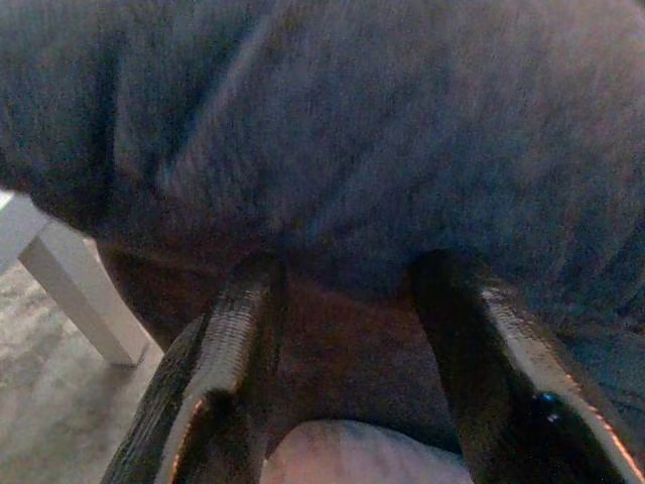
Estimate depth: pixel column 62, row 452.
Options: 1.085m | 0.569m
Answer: 0.569m
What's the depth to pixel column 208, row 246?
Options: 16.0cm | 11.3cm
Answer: 11.3cm
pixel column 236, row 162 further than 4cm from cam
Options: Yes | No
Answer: Yes
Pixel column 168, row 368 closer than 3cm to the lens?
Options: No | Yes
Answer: No
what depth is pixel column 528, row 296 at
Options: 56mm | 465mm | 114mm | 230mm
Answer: 114mm
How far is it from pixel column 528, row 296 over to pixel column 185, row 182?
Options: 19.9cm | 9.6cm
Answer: 9.6cm
